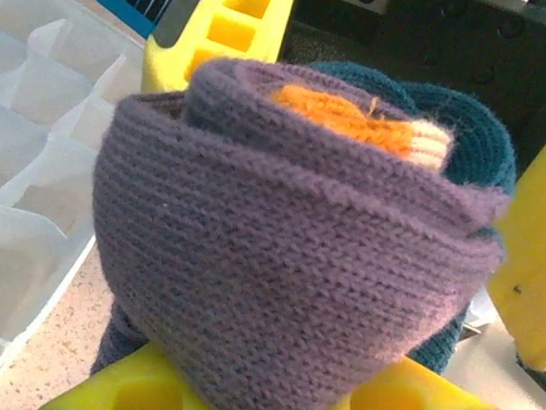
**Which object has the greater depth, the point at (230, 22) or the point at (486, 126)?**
The point at (230, 22)

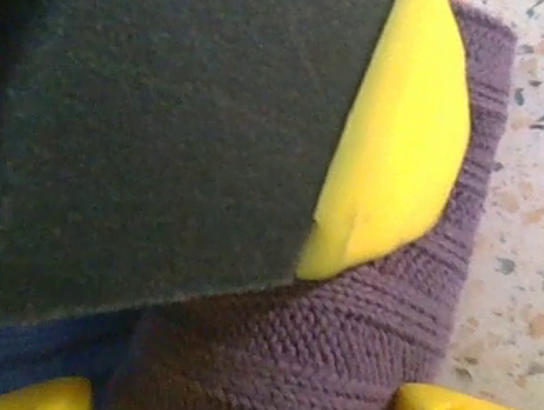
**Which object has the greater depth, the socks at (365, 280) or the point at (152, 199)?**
The socks at (365, 280)

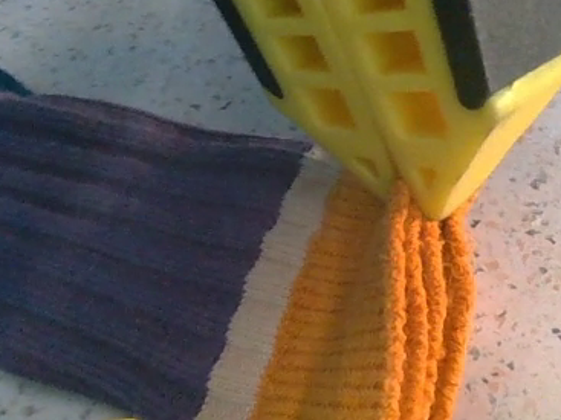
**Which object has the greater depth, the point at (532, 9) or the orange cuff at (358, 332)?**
The orange cuff at (358, 332)

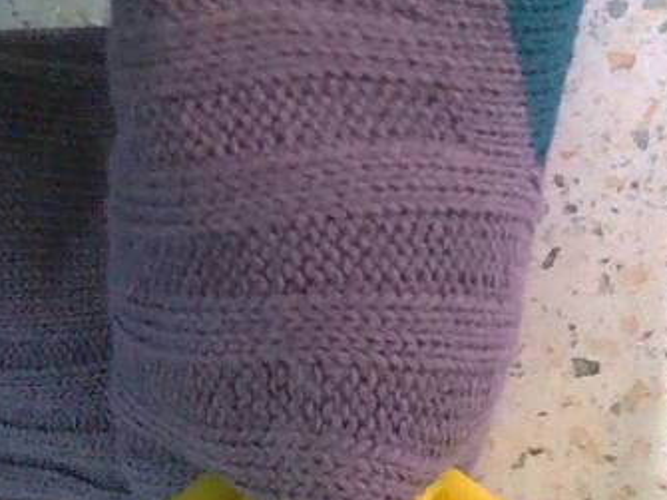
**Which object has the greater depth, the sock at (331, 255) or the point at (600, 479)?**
The point at (600, 479)

